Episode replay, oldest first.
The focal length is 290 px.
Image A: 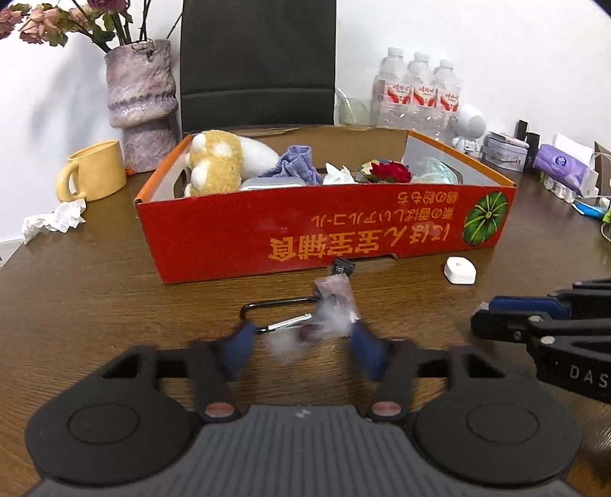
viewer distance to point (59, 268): 21.9 centimeters
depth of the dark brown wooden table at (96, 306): 18.2 centimeters
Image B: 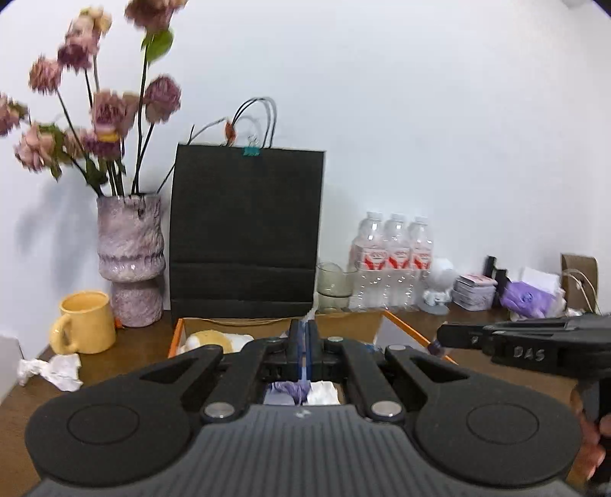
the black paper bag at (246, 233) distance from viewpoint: 46.7 centimeters
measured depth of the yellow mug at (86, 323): 33.6 centimeters
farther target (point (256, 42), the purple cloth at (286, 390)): point (256, 42)
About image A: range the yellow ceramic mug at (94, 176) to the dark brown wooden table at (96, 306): 26.9 centimeters
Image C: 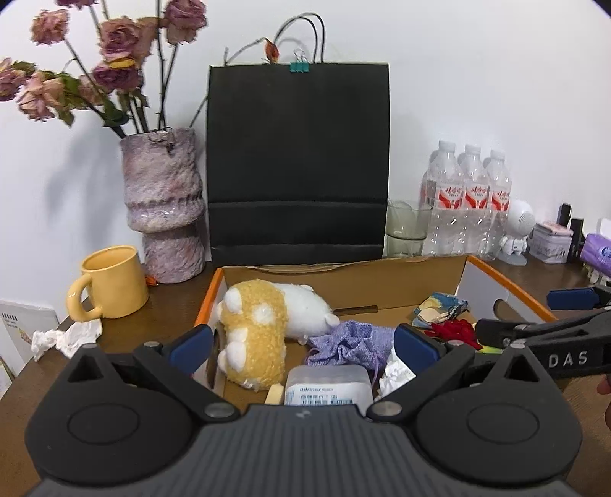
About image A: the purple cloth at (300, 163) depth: 25.9 centimeters
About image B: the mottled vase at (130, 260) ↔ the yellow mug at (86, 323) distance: 13.3 centimeters
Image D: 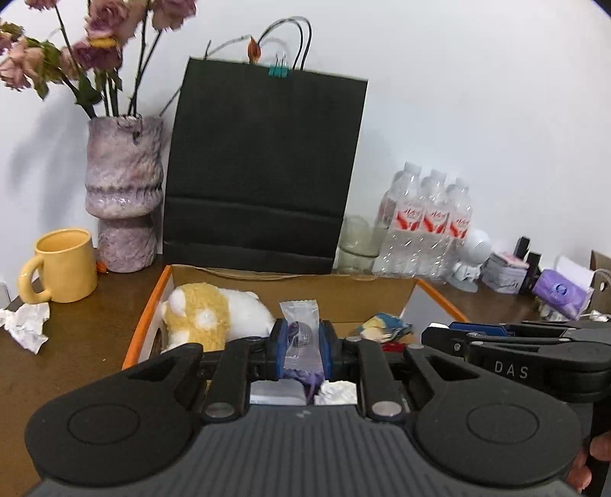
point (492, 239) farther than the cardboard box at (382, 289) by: 23.5 centimeters
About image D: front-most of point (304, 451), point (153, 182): point (304, 451)
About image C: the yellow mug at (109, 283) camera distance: 31.5 centimeters
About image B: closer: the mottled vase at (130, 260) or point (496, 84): the mottled vase at (130, 260)
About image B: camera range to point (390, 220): 62.1 centimeters
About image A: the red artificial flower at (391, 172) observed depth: 29.5 centimeters
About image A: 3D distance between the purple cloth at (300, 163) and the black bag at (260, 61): 25.7 centimeters
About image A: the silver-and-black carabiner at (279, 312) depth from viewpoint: 18.7 centimeters
